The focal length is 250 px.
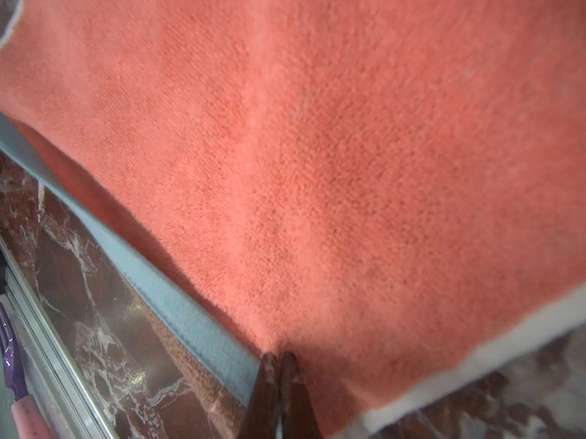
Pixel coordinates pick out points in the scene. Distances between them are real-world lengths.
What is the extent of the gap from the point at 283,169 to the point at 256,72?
3.1 centimetres

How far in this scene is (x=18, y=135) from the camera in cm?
14.1

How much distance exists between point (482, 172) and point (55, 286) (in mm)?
287

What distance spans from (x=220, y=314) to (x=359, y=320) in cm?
5.8

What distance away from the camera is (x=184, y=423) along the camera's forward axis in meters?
0.145

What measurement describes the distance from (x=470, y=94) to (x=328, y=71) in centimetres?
3.6

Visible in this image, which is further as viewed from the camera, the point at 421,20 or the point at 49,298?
the point at 49,298

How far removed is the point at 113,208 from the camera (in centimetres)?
12.4

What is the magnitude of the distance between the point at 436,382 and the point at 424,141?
0.066m

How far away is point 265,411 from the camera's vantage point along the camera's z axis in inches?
2.62

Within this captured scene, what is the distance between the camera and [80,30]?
112 millimetres

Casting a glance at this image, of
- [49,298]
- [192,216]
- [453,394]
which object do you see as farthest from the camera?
[49,298]

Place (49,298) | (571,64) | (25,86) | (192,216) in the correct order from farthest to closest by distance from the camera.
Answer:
1. (49,298)
2. (25,86)
3. (192,216)
4. (571,64)

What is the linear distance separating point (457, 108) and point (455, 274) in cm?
4.0

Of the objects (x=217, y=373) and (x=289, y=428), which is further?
(x=217, y=373)

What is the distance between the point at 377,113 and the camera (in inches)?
2.81

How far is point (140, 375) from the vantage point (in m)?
0.159

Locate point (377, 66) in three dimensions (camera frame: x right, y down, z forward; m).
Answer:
(0.022, -0.038, 0.069)

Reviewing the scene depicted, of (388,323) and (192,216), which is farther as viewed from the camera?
(192,216)

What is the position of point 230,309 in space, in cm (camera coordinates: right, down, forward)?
(-2.6, 3.5, 10.3)

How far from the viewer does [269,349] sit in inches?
3.87

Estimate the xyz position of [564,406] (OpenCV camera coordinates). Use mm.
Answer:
(67, 43, 67)

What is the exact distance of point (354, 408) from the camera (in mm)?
90
